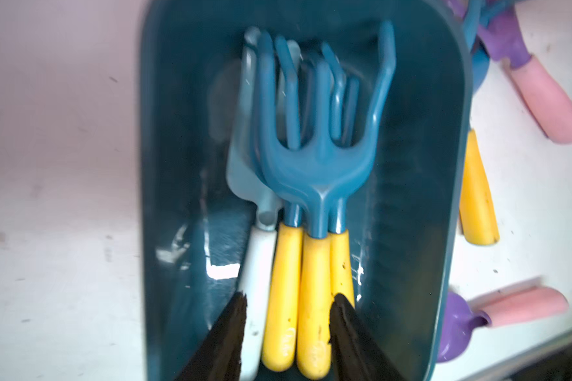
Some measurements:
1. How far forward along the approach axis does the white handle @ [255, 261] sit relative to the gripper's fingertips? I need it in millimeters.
50
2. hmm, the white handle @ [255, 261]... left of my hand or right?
left
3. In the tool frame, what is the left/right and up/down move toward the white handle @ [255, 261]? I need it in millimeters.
21 to the left / 26 down
